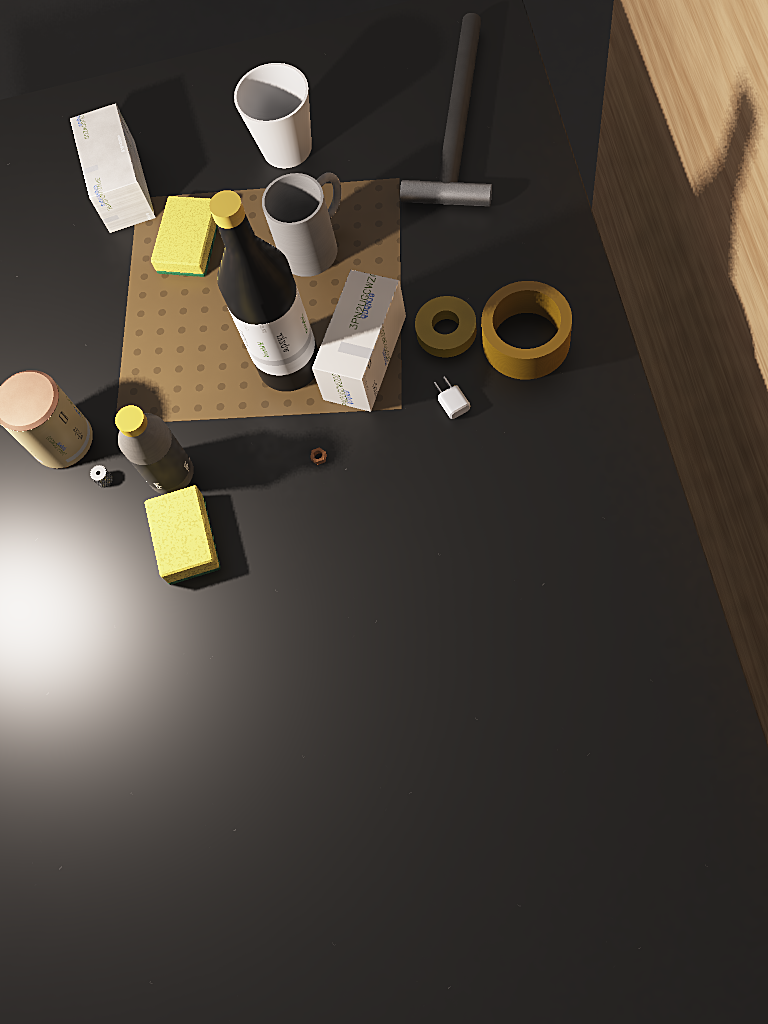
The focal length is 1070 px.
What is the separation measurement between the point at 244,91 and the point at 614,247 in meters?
0.801

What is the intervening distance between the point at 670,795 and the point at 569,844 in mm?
110

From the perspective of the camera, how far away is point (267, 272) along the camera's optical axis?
106.1 centimetres

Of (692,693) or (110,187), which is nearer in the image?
(692,693)

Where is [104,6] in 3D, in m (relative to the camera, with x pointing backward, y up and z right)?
(-2.472, 1.170, -0.647)

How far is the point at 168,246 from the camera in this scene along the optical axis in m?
1.313

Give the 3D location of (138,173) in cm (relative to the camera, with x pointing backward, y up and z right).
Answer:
(-133.8, 42.4, -30.8)

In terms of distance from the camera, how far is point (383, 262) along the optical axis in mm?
1301

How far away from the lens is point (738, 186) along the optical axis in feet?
3.959

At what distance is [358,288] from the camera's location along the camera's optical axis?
1201mm

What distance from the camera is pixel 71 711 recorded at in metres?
1.143

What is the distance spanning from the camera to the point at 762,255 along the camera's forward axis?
1.181 metres

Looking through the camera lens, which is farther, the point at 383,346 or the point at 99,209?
the point at 99,209

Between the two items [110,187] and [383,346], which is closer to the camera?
[383,346]

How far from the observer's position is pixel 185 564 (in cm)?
115.4

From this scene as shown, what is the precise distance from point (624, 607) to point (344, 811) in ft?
1.167

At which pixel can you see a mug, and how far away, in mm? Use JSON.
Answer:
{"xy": [310, 234], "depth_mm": 1234}

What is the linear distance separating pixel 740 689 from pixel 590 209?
599mm
